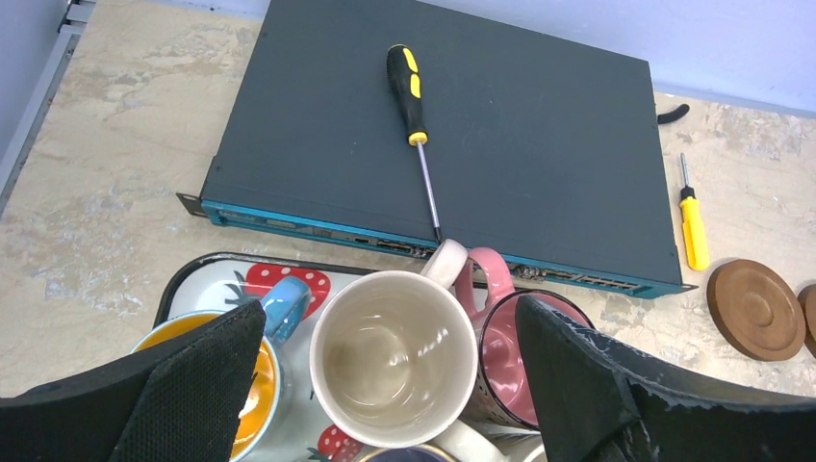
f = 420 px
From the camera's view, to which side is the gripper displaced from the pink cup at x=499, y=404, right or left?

left

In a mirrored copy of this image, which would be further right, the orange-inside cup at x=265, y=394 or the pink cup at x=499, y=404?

the orange-inside cup

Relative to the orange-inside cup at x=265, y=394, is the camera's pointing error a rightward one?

yes

